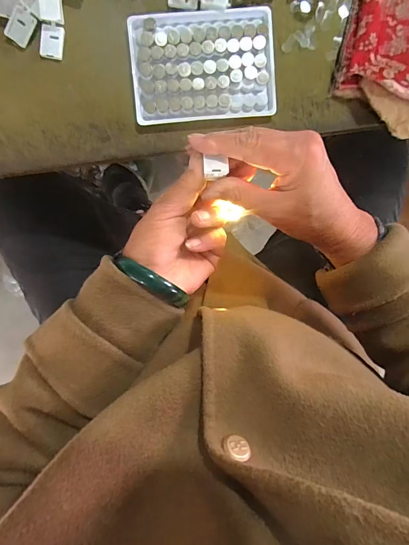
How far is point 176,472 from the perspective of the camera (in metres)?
0.193

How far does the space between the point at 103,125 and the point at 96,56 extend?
2.41 inches

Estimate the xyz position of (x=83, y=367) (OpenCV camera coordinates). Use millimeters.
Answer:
(-87, 69, 242)

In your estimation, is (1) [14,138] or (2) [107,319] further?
(1) [14,138]

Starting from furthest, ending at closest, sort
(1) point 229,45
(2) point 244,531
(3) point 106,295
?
(1) point 229,45
(3) point 106,295
(2) point 244,531

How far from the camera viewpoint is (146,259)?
0.817 ft

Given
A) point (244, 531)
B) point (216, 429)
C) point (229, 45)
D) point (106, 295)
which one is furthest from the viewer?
point (229, 45)

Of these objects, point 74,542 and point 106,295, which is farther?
point 106,295

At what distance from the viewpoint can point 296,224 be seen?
0.254 metres

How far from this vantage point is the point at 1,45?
29.0cm

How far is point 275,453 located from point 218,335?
0.076m

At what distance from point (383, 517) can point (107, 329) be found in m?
0.193

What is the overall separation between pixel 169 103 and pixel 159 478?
0.964 ft

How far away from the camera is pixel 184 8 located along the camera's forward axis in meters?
0.292

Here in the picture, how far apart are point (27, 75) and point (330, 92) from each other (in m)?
0.279

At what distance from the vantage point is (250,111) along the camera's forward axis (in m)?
0.307

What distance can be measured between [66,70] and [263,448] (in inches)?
13.64

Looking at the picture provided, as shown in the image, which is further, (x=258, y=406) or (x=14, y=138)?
(x=14, y=138)

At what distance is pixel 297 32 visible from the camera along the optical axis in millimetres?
297

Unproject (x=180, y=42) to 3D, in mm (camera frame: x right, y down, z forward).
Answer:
(-21, -205, 288)

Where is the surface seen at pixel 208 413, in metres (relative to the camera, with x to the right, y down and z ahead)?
(0.003, 0.086, 0.205)

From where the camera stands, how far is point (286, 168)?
0.230 meters

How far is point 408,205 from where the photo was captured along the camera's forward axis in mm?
723
